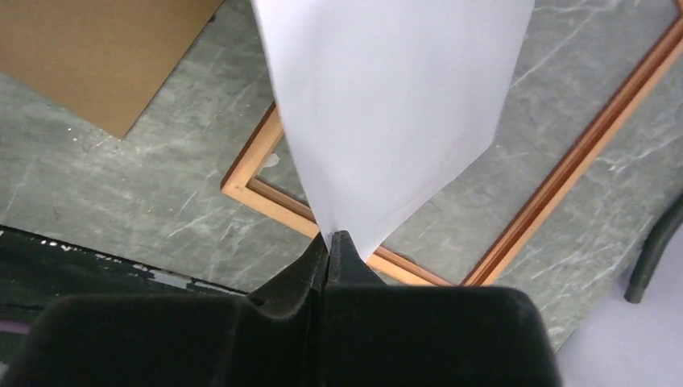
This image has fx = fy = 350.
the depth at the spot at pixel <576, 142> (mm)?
408 mm

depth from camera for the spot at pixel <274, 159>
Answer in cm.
29.7 cm

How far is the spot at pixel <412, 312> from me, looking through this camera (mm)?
32 mm

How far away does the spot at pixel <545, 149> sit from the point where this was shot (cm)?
39.7 cm

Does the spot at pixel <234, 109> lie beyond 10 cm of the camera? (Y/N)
Y

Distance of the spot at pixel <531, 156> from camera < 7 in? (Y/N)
N

